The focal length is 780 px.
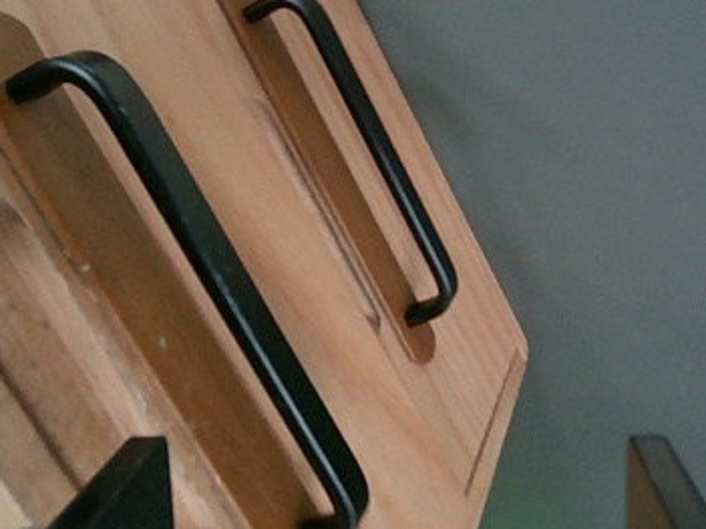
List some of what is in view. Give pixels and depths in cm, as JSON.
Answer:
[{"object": "thin dark bar handle", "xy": [200, 266], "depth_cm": 22.0}, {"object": "like handle", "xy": [381, 147], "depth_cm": 34.7}]

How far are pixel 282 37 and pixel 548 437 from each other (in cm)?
33.8

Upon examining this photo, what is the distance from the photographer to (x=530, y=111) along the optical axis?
446mm

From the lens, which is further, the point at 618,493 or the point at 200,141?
the point at 618,493

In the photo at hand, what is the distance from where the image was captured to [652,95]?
414 mm

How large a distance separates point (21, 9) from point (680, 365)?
1.369 ft

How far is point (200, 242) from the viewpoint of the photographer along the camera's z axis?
0.219 meters

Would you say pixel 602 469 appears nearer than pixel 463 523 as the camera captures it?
No

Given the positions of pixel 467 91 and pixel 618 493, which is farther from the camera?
pixel 618 493

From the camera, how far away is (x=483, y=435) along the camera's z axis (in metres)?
0.419

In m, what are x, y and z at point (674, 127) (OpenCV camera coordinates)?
(0.182, -0.077, 0.418)

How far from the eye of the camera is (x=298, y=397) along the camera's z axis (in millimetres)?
235

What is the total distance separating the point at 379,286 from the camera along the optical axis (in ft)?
1.207

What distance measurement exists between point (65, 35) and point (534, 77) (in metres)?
0.273

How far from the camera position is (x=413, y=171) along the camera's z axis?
446mm

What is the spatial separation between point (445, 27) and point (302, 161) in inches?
6.08

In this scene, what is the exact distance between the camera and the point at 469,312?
452 mm

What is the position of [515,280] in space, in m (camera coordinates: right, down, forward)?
(0.106, 0.010, 0.499)
